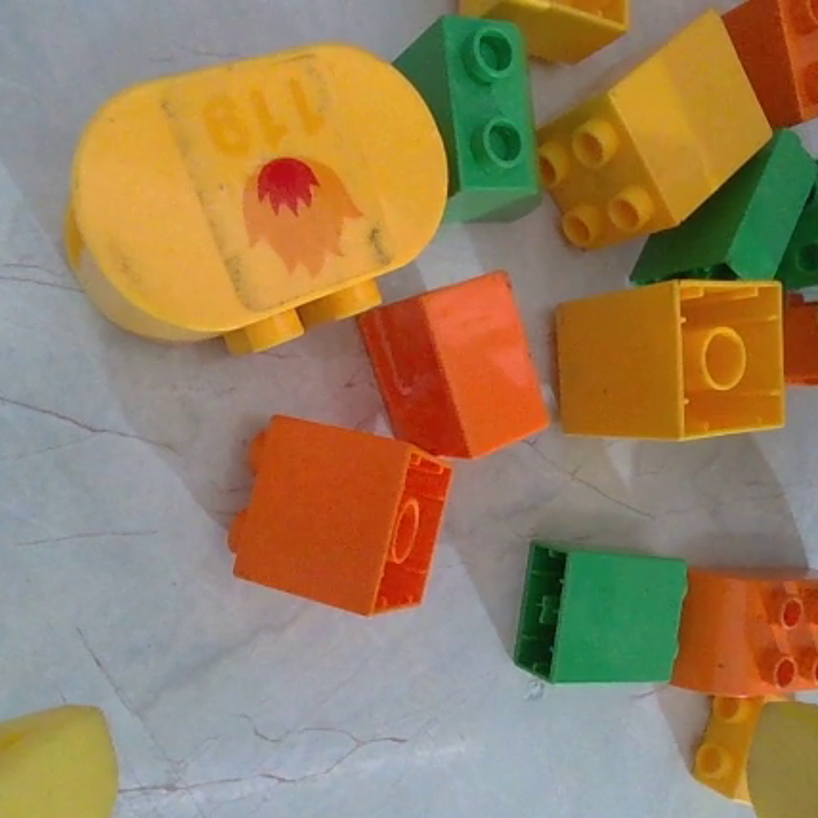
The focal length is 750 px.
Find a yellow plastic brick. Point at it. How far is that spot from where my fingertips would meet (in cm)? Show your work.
Where the fingertips would meet: at (431, 745), depth ~ 9.3 cm
Yellow plastic brick: at (247, 192), depth ~ 11.7 cm
Ahead = object depth - fingertip depth = 11.7 - 9.3 = 2.4 cm
Right of the fingertips ~ -2.9 cm
Down from the fingertips ~ -7.7 cm
Straight-line distance = sqrt(ahead**2 + right**2 + down**2) = sqrt(2.4**2 + (-2.9)**2 + (-7.7)**2) = 8.6 cm
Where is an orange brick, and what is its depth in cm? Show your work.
Location: (755, 635)
Opposite edges: (751, 693), (762, 570)
Span in the image = sqrt((762 - 751)**2 + (693 - 570)**2) = 123 px
True span ~ 3.3 cm
Distance from the camera = focal length * true span / span in the image = 750 * 3.3 / 123 = 20.1 cm
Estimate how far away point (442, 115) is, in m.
0.139
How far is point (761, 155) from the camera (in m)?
0.174
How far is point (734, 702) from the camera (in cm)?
21.0
